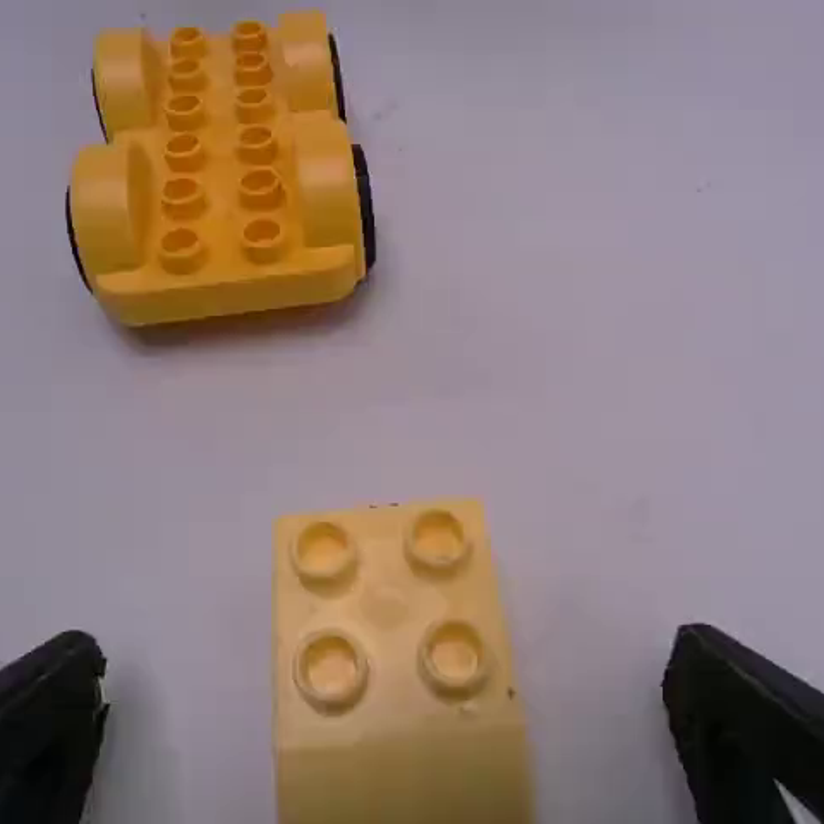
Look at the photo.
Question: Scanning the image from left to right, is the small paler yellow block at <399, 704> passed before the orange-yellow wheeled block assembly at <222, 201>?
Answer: No

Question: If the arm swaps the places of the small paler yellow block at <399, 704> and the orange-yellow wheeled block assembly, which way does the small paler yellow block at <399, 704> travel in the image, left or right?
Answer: Left

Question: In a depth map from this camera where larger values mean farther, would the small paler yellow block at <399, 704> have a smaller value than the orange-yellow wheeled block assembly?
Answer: Yes

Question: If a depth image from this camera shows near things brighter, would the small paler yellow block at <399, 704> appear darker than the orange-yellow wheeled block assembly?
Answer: No

